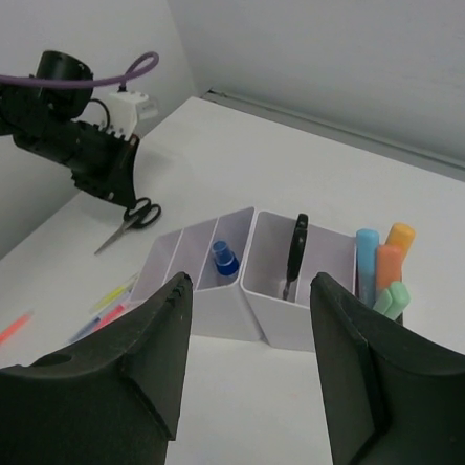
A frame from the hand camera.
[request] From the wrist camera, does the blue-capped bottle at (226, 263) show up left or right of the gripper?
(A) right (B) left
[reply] (B)
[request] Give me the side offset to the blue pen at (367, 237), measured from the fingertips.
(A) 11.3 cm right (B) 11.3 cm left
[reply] (A)
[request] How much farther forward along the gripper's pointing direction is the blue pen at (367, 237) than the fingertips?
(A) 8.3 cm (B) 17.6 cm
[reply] (B)
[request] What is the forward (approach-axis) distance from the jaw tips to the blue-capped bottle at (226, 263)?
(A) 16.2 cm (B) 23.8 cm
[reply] (A)
